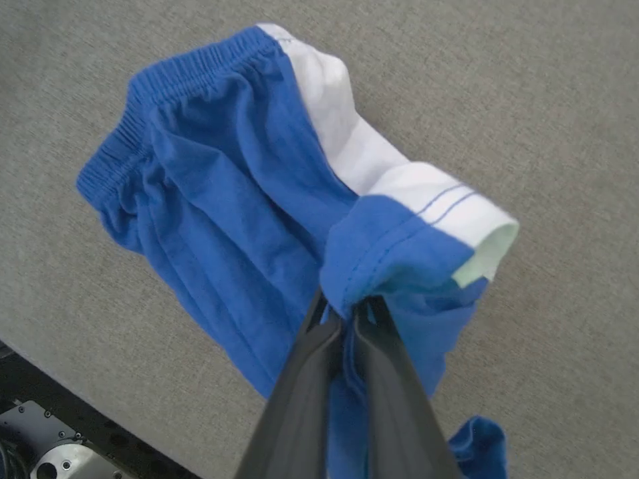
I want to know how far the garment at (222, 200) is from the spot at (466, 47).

17.2 cm

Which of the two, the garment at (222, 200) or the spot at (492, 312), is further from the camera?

the spot at (492, 312)

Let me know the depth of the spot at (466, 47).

19.4 cm

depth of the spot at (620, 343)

18.1 cm

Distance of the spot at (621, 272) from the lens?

18.3 cm

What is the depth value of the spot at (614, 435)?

17.9 cm

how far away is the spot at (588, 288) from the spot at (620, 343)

4.0 cm

